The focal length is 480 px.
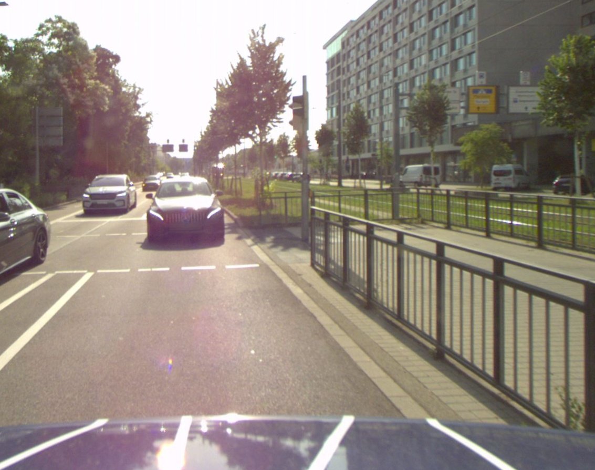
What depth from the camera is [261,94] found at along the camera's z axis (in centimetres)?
1862

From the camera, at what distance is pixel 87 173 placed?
38.9 meters

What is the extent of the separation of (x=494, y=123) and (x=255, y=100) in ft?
121

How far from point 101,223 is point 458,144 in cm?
5294

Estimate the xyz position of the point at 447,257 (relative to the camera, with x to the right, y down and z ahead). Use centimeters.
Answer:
(249, 35, 950)

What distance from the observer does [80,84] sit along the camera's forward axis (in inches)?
1165

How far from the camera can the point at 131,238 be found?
12073 millimetres

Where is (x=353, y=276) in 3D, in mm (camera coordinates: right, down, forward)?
(550, 457, 5920)

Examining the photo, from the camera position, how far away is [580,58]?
2147cm

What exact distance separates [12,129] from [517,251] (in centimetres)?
2137

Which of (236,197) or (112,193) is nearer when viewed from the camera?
(112,193)

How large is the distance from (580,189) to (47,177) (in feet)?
90.9

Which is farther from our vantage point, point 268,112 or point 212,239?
point 268,112

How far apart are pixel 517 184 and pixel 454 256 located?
131 ft

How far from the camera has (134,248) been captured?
34.7 feet

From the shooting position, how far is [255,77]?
59.0 feet

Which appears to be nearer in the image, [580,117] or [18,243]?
[18,243]

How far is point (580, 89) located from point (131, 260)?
20185 millimetres

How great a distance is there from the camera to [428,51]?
71730 millimetres

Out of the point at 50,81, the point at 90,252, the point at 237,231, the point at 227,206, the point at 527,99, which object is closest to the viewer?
the point at 90,252

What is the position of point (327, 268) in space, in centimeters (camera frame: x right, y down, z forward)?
(32, 42, 677)

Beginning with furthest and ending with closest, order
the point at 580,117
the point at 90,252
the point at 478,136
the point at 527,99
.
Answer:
the point at 478,136 > the point at 527,99 > the point at 580,117 > the point at 90,252

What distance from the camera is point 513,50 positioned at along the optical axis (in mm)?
61592
